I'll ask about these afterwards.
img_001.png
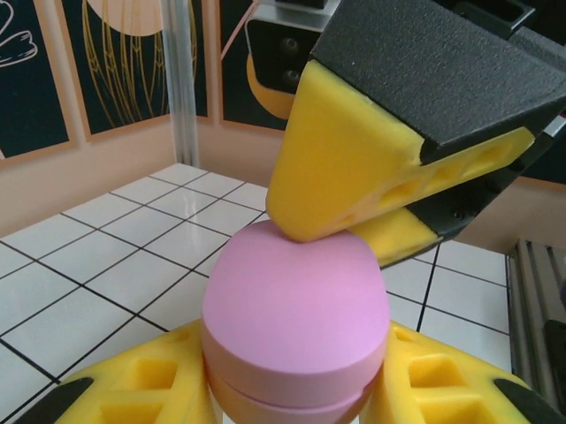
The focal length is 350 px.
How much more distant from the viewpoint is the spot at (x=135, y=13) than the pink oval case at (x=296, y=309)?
23.3 inches farther.
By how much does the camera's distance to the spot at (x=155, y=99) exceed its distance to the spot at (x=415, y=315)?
Close to 12.8 inches.
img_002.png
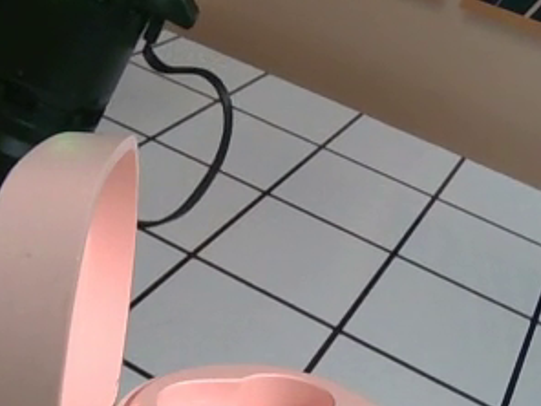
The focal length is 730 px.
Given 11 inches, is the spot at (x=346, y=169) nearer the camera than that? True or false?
False
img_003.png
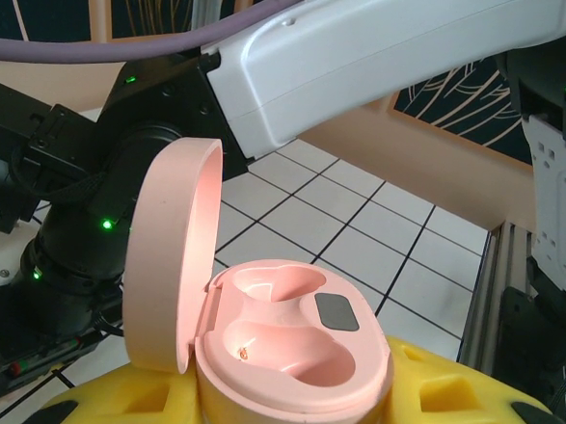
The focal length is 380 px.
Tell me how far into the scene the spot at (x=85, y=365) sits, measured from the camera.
About 12.7 inches.
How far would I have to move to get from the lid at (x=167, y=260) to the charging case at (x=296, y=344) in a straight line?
It's about 1.4 inches.
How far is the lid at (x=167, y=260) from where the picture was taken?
It's 2.3 inches away.
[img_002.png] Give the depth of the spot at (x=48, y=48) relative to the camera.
Around 9.6 inches.
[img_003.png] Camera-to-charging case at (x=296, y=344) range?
The depth is 3.1 inches.
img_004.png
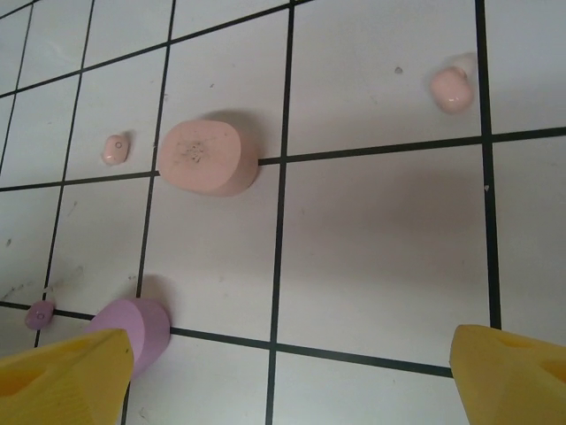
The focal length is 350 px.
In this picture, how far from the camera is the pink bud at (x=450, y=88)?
Close to 6.0 inches.
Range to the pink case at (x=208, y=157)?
About 7.3 inches from the camera.
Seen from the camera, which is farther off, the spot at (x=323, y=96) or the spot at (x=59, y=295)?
The farther one is the spot at (x=59, y=295).
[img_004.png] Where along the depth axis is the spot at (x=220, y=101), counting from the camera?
8.8 inches.
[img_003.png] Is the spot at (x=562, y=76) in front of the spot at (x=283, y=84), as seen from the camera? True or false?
False
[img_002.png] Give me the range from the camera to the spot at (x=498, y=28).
I'd estimate 26.1 inches.
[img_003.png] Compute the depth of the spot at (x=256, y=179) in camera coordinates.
It's roughly 24.7 inches from the lens.
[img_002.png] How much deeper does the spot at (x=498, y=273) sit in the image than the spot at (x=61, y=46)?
Around 10.2 inches, I think.
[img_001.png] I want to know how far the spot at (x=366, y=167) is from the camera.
Around 2.9 inches.
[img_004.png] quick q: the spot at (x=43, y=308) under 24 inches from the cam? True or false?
True
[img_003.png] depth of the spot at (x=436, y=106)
About 27.5 inches from the camera.
